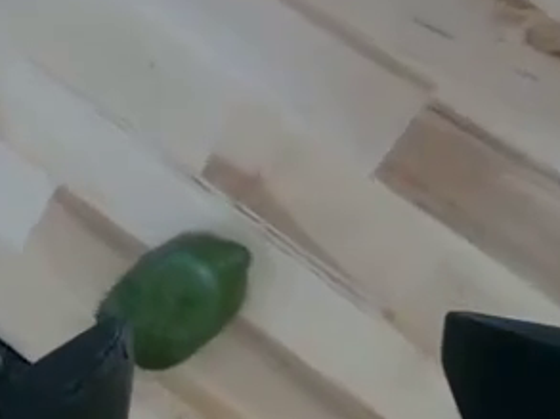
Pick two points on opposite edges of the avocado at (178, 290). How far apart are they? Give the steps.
Real size ≈ 4.8 cm
Opposite edges: (145, 252), (217, 334)
Size in pixels = √((217 − 145)² + (334 − 252)²) = 109 px
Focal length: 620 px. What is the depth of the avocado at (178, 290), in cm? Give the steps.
Depth = focal length × real size / size in pixels = 620 × 4.8 / 109 = 27.3 cm
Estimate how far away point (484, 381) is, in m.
0.091
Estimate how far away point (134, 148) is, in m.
0.290
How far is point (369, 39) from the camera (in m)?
0.254
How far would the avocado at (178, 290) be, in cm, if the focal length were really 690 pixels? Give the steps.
Depth = focal length × real size / size in pixels = 690 × 4.8 / 109 = 30.4 cm
